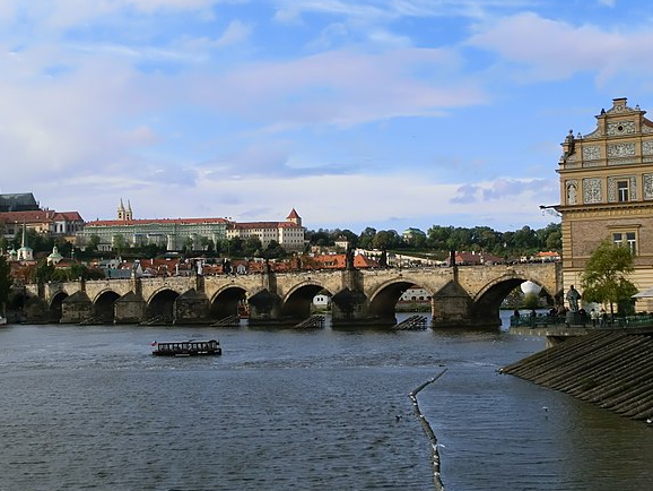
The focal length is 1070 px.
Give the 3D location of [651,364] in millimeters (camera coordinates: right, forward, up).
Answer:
(11752, 39034, -4314)

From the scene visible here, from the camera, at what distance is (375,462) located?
27.1 m

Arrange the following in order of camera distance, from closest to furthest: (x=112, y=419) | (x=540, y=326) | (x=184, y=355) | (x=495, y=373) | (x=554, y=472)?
(x=554, y=472)
(x=112, y=419)
(x=495, y=373)
(x=540, y=326)
(x=184, y=355)

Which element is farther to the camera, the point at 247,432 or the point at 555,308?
the point at 555,308

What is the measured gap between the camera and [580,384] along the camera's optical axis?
40.6 metres

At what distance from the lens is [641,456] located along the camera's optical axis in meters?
26.3

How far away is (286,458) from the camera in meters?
28.1

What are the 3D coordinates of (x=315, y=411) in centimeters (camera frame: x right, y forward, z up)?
(-39, 3847, -593)

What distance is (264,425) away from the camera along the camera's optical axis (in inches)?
1369

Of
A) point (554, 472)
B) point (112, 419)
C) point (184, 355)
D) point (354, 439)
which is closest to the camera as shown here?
point (554, 472)

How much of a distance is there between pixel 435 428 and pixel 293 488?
29.7ft

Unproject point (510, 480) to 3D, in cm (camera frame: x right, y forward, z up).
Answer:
(408, 2393, -521)

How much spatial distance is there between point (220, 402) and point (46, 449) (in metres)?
12.3

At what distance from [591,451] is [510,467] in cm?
297

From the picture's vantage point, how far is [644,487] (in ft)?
75.3

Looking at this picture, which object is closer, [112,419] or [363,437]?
[363,437]

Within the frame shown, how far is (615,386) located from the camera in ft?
124

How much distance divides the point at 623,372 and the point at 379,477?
1780 centimetres

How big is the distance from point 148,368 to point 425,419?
3232 centimetres

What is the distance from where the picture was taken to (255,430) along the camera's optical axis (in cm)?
3372

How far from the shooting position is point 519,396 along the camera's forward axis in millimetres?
39742

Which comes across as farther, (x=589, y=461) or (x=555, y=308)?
(x=555, y=308)

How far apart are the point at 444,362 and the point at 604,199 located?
1616 cm
